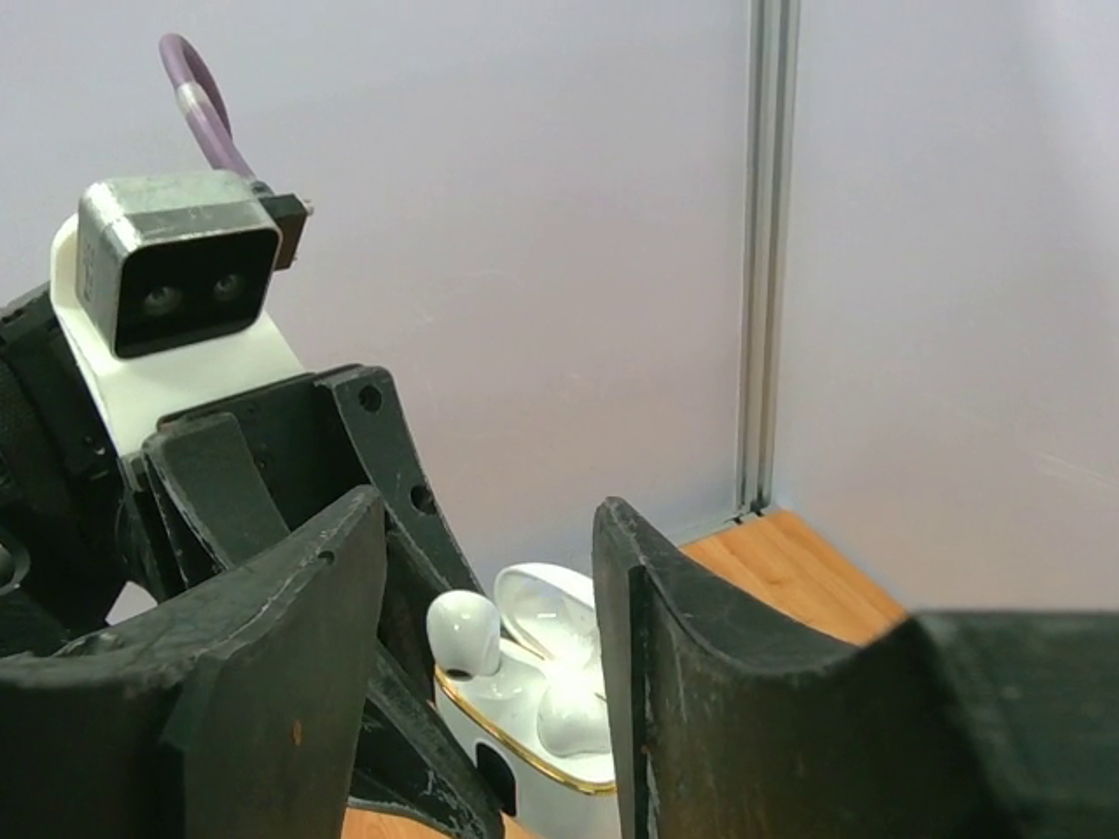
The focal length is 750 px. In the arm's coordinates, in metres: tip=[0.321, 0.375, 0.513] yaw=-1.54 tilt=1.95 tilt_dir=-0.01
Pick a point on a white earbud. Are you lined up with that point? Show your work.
White earbud: at (460, 612)
Spot straight below the gripper: (506, 632)
Error right in the image ≈ -0.010 m
Error up in the image ≈ 0.002 m
Image right, in the arm's axes = (cos(yaw), sin(yaw)) = (cos(-1.54), sin(-1.54)) = (0.031, -1.000)
Image up, in the arm's axes = (-sin(yaw), cos(yaw)) = (1.000, 0.031)
Move = error right × image right + error up × image up = -0.010 × (0.031, -1.000) + 0.002 × (1.000, 0.031) = (0.002, 0.010) m
New position = tip + move = (0.321, 0.375) + (0.002, 0.010) = (0.323, 0.385) m
Distance to move = √(0.002² + 0.010²) = 0.010 m
Lined up (within 0.02 m)? 0.010 < 0.02, so yes
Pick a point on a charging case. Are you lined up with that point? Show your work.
Charging case: at (558, 790)
Spot straight below the gripper: (506, 632)
Error right in the image ≈ 0.009 m
Error up in the image ≈ -0.025 m
Image right, in the arm's axes = (cos(yaw), sin(yaw)) = (cos(-1.54), sin(-1.54)) = (0.031, -1.000)
Image up, in the arm's axes = (-sin(yaw), cos(yaw)) = (1.000, 0.031)
Move = error right × image right + error up × image up = 0.009 × (0.031, -1.000) + (-0.025) × (1.000, 0.031) = (-0.025, -0.010) m
New position = tip + move = (0.321, 0.375) + (-0.025, -0.010) = (0.296, 0.365) m
Distance to move = √((-0.025)² + (-0.010)²) = 0.027 m
Lined up (within 0.02 m)? 0.027 ≥ 0.02, so no
